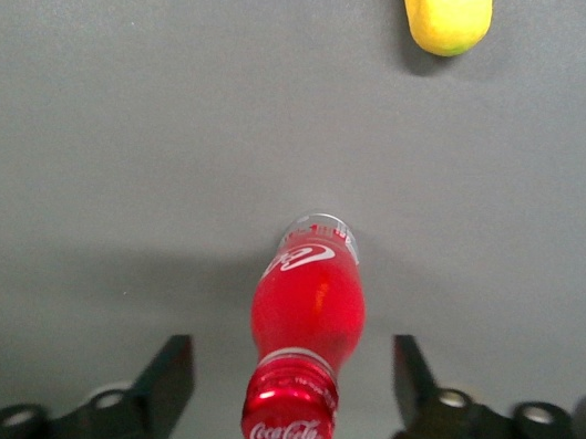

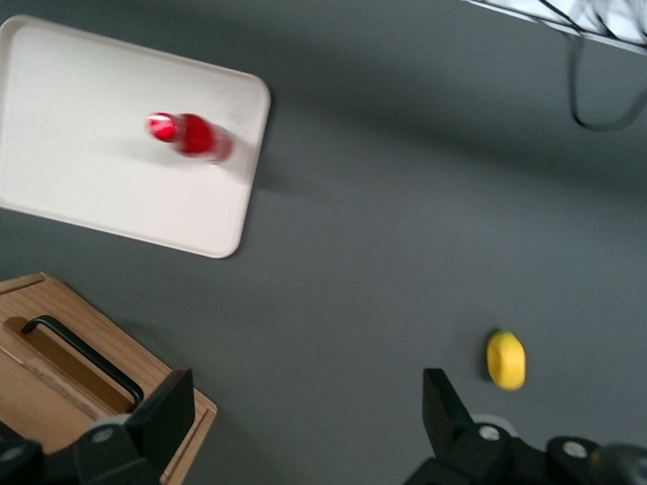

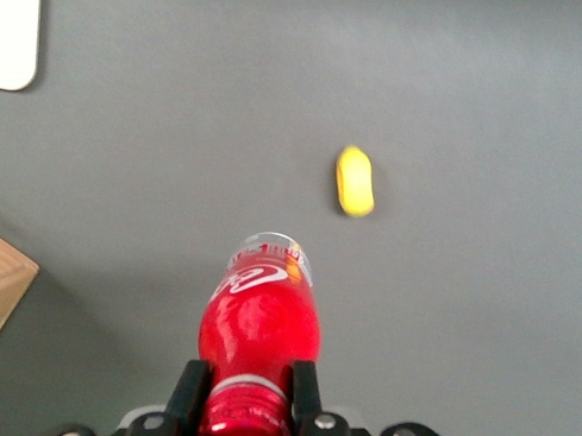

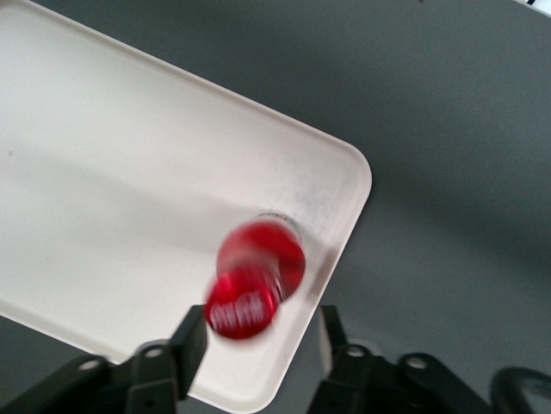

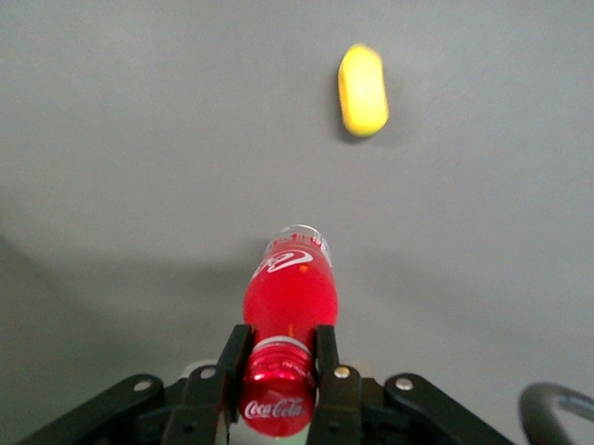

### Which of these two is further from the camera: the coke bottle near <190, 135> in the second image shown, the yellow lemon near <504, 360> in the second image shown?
the yellow lemon

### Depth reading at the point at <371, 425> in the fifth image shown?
~9.7 cm

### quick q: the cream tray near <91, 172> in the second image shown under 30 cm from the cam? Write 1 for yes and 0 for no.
0

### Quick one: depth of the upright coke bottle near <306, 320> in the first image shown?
~15.3 cm

